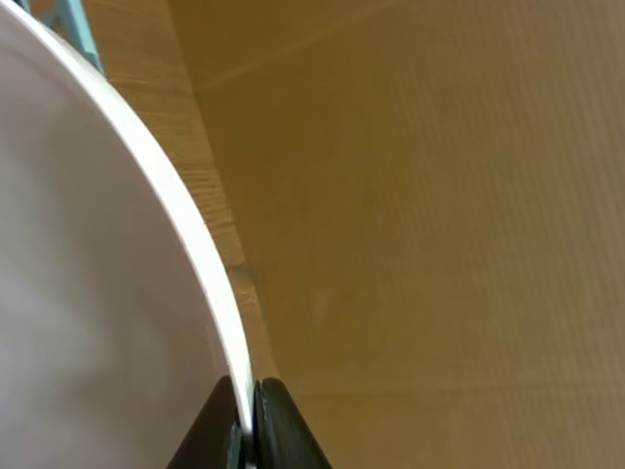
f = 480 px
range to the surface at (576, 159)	42.5 centimeters.
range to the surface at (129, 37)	46.5 centimeters.
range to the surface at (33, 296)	10.4 centimeters.
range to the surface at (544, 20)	41.6 centimeters.
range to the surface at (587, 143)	42.1 centimeters.
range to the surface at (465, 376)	48.6 centimeters.
